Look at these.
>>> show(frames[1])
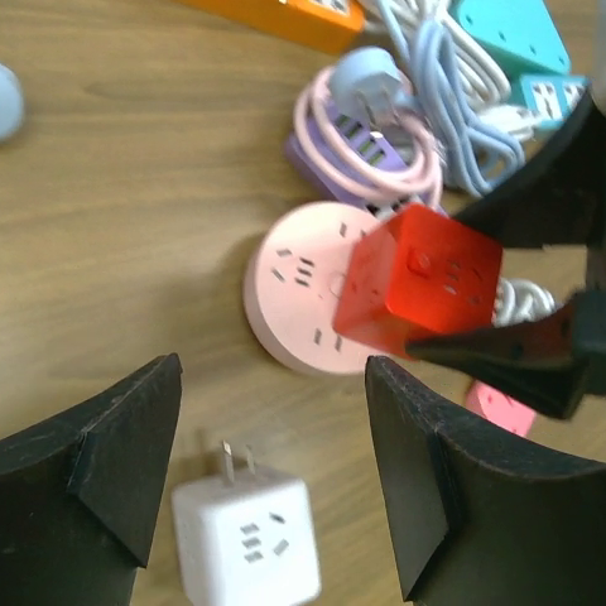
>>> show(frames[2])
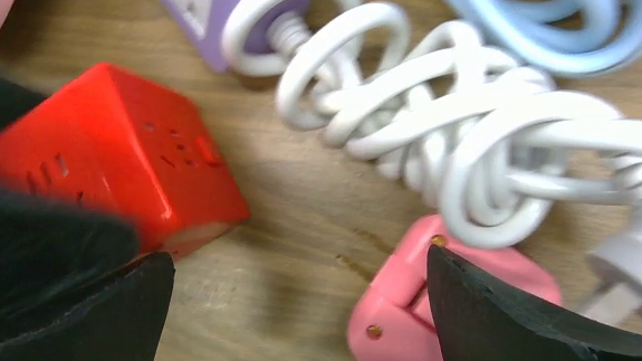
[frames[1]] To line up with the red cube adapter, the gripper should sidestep right.
